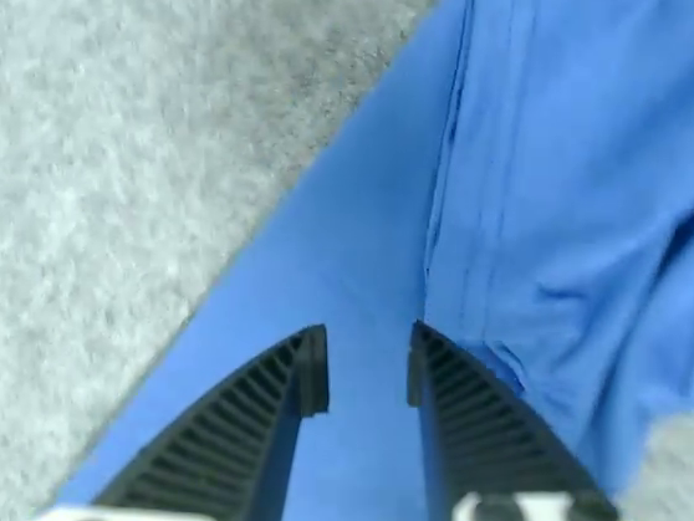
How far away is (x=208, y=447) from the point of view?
0.092 m

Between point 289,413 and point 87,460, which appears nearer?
point 289,413

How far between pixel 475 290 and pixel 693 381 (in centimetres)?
7.0

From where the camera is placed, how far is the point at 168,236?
200mm

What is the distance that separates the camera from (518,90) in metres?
0.165

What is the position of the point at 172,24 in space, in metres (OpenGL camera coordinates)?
(-0.059, 0.080, -0.189)

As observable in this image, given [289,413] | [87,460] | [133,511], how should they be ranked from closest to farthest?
1. [133,511]
2. [289,413]
3. [87,460]

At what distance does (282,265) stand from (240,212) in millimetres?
24

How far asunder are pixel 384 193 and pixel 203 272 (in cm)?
7.1

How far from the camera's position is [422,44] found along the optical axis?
6.68 inches

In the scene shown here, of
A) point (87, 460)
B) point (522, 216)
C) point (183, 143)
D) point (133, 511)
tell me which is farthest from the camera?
point (87, 460)

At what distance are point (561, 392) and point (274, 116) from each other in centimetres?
12.9

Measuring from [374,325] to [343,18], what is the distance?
101 millimetres

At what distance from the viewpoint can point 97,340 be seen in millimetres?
209

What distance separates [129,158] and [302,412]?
0.399 feet

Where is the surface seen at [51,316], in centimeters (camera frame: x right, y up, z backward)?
(-10.9, -2.1, -21.1)

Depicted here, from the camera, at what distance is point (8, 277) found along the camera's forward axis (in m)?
0.212

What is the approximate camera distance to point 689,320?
16.7cm

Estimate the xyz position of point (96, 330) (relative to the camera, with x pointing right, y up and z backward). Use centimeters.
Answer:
(-9.2, -2.6, -20.9)

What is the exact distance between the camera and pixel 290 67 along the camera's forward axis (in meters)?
0.185

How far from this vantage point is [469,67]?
0.542 ft

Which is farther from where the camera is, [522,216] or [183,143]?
[183,143]

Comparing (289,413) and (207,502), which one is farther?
(289,413)
